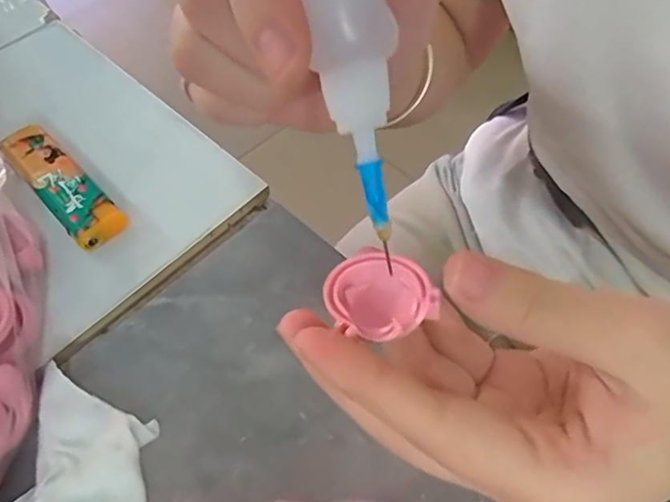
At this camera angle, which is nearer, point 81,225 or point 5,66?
point 81,225

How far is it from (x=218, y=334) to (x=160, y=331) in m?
0.024

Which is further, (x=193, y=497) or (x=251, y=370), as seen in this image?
(x=251, y=370)

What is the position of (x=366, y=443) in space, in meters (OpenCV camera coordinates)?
(0.011, 0.070, 0.199)

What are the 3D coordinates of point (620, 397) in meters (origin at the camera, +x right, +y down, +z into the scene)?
(0.075, 0.039, 0.147)

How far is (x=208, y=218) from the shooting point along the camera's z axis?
24.6cm

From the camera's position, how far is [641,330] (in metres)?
0.141

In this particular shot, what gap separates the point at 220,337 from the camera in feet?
0.713

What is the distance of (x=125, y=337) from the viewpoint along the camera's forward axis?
0.214 meters

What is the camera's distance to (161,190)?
253mm

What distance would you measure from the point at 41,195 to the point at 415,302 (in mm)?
181

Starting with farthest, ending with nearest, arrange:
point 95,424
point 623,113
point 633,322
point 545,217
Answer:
point 545,217 → point 623,113 → point 95,424 → point 633,322

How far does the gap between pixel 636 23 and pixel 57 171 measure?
0.259 m

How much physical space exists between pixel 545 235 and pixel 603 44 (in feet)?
0.426

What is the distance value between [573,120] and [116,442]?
0.253 m

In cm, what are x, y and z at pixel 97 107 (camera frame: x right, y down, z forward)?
(-12.7, -7.6, 27.7)

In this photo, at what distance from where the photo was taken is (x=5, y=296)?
194mm

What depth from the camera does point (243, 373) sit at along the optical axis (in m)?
0.209

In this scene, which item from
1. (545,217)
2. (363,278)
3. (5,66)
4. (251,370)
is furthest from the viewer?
(545,217)

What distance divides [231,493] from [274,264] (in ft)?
0.306

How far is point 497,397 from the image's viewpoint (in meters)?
0.173

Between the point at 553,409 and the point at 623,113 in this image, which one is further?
the point at 623,113

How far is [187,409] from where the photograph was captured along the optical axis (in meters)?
0.200
